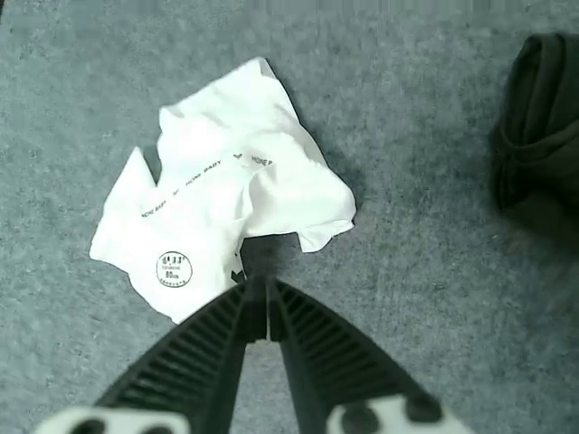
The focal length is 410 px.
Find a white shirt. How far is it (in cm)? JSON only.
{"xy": [226, 181], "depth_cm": 24.8}
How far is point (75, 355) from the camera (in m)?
0.335
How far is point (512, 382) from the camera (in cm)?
26.6
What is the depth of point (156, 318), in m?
0.324
